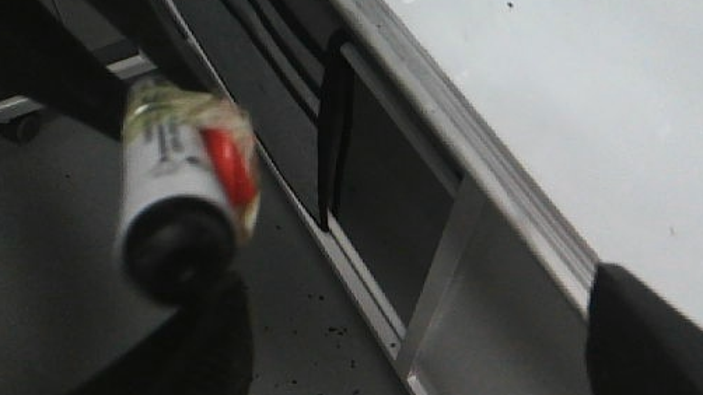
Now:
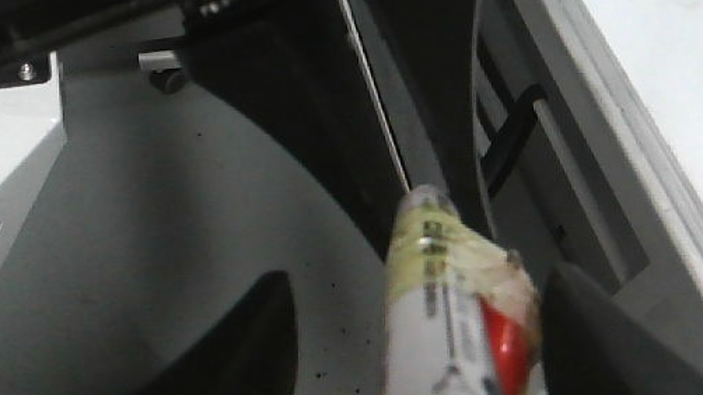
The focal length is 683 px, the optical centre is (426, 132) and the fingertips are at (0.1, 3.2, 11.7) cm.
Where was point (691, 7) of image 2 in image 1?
out of view
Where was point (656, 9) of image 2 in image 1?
out of view
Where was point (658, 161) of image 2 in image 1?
[418, 66]
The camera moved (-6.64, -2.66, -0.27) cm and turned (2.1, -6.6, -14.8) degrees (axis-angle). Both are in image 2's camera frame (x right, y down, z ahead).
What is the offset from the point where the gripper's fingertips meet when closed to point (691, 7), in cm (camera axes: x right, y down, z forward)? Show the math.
Match in image 1: out of view, so can't triangulate
Depth: about 32.5 cm
Right of the camera = (x - centre x) * depth / focal length = (691 - 426) * 32.5 / 683 = 12.6 cm
Down from the camera = (y - centre y) * depth / focal length = (7 - 132) * 32.5 / 683 = -5.9 cm
From the fingertips = (right, down, depth) - fingertips = (12.6, -5.9, 32.5) - (0.1, 3.2, 11.7) = (12.5, -9.1, 20.8) cm
Is that point where the fingertips would close? no
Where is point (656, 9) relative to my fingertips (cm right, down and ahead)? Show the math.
Match in image 1: out of view, so can't triangulate
Depth: about 33.4 cm
Right of the camera = (x - centre x) * depth / focal length = (656 - 426) * 33.4 / 683 = 11.2 cm
Down from the camera = (y - centre y) * depth / focal length = (9 - 132) * 33.4 / 683 = -6.0 cm
From the fingertips = (right, down, depth) - fingertips = (11.2, -6.0, 33.4) - (0.1, 3.2, 11.7) = (11.1, -9.2, 21.7) cm
Is that point where the fingertips would close? no
